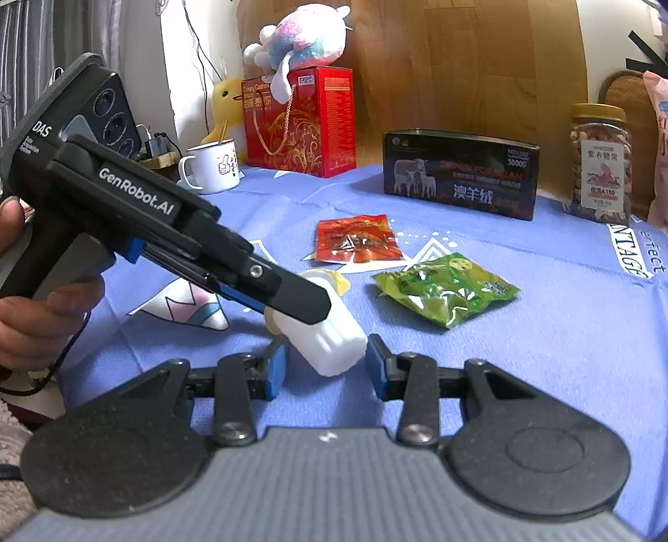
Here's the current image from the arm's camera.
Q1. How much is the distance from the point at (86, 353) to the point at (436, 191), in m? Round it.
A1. 0.40m

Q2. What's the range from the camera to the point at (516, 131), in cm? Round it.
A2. 39cm

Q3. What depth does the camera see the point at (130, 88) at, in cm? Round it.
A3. 77cm

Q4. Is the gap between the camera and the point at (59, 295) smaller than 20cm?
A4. yes

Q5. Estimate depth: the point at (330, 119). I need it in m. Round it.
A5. 0.48m

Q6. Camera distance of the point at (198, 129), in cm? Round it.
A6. 76cm

